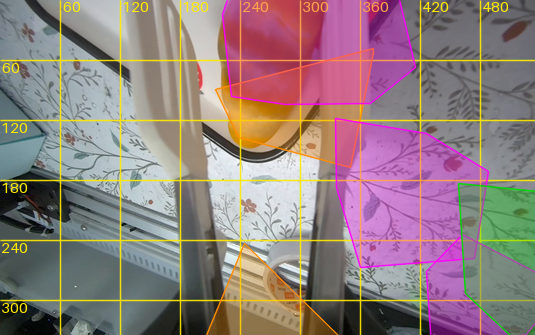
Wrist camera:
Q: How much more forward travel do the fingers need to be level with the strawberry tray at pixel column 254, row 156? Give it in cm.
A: 8.5
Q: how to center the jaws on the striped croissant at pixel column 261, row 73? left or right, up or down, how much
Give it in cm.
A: left by 0.1, then up by 8.2
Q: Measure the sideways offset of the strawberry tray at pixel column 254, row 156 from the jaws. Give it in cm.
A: left by 0.8
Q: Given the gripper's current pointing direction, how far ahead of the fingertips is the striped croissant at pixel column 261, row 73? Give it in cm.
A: 5.9
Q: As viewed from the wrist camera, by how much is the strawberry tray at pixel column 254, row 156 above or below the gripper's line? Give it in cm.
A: up by 2.0
